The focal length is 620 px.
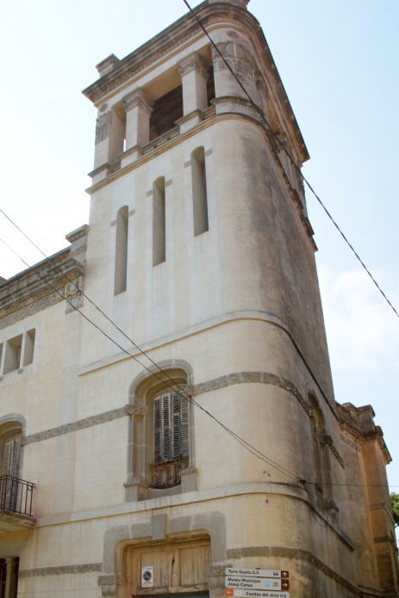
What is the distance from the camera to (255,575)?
1276 cm

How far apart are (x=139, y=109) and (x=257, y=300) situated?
35.6ft

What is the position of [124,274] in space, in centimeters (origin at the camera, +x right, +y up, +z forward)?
(-244, 81, 2025)

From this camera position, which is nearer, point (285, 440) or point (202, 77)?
point (285, 440)

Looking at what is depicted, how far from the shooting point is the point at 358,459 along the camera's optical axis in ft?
98.3

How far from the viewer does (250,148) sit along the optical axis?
1941cm

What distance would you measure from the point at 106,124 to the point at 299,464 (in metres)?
15.5

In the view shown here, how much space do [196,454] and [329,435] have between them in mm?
6501

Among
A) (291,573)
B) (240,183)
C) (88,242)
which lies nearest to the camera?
(291,573)

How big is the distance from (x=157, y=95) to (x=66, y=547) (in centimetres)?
1700

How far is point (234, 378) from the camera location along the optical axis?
15295 mm

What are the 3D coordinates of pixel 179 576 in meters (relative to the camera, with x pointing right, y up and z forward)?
(-0.46, -6.51, 14.40)

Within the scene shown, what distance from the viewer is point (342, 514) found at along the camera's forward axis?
19.8 m

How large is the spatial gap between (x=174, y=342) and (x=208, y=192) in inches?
193

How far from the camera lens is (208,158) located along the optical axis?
1960 cm

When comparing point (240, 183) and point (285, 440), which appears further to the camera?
point (240, 183)

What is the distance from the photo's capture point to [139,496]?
51.5ft

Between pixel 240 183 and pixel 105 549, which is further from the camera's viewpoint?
pixel 240 183

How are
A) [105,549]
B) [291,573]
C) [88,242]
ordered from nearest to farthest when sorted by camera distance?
[291,573]
[105,549]
[88,242]

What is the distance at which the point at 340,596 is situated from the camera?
54.7 feet

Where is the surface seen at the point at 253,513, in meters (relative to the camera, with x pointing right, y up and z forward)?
(1.20, -4.72, 13.55)

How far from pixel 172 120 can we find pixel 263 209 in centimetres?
1039

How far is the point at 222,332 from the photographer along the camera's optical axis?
53.1 ft
